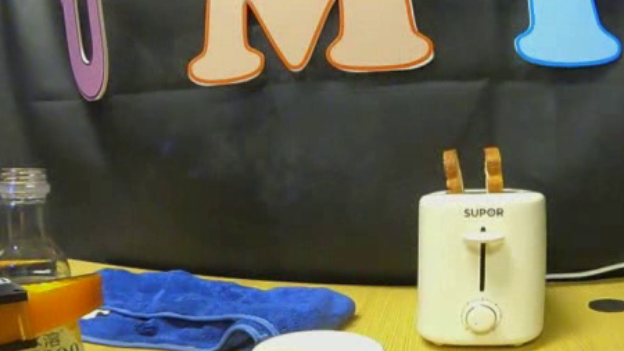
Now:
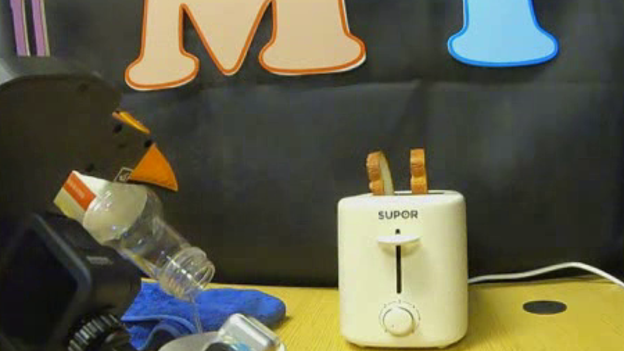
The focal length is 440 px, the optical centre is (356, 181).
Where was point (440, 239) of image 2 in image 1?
[522, 237]
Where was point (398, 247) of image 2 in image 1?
[483, 245]
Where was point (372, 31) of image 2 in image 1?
[439, 29]
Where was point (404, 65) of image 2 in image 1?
[471, 64]
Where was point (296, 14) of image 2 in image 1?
[362, 11]
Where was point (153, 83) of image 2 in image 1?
[217, 79]
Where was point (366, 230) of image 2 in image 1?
[451, 228]
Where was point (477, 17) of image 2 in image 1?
[542, 17]
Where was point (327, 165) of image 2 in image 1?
[397, 163]
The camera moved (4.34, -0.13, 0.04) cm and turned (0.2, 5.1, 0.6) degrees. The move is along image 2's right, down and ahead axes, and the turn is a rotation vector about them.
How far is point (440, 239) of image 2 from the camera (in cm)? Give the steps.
Match in image 1: (522, 237)
Lens distortion: too large to triangulate
Depth by eye ≈ 39.7 cm
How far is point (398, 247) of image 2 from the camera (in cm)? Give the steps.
Match in image 1: (483, 245)
Lens distortion: too large to triangulate
Depth by eye ≈ 40.1 cm
